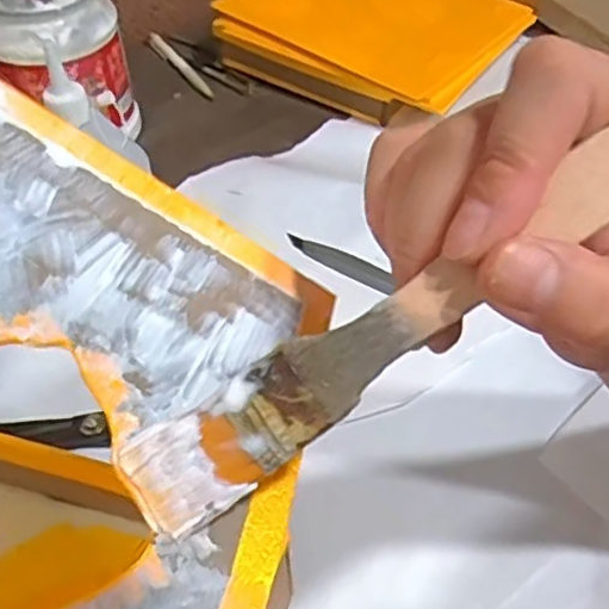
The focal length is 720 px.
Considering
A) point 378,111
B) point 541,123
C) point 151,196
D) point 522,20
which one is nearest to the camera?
point 541,123

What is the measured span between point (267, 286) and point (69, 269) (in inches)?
2.37

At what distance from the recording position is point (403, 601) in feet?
1.26

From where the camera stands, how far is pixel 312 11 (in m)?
0.76

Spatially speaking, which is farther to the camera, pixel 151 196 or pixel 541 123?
pixel 151 196

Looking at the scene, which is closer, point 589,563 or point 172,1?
point 589,563

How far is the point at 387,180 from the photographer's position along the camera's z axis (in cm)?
18.7

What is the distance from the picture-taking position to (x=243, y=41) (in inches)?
28.49

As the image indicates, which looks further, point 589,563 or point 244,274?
point 589,563

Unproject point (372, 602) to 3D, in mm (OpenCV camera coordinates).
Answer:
(37, 163, 386)

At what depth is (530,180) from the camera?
5.86 inches

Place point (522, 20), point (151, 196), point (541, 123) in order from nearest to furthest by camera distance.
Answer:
1. point (541, 123)
2. point (151, 196)
3. point (522, 20)

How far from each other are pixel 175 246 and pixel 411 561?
271 millimetres

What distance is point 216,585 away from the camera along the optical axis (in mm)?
170

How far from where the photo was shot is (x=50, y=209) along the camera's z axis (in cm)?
19.1

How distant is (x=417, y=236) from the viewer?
168 mm

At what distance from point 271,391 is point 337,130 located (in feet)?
1.79

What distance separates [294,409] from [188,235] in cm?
7.2

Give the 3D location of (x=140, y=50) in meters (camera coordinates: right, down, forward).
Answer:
(-0.174, -0.269, 0.800)

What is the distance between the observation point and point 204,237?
21.7 centimetres

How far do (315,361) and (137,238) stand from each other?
0.07 meters

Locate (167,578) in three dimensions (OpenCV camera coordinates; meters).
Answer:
(-0.031, 0.063, 0.164)

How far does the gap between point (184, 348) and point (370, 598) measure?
0.26 m
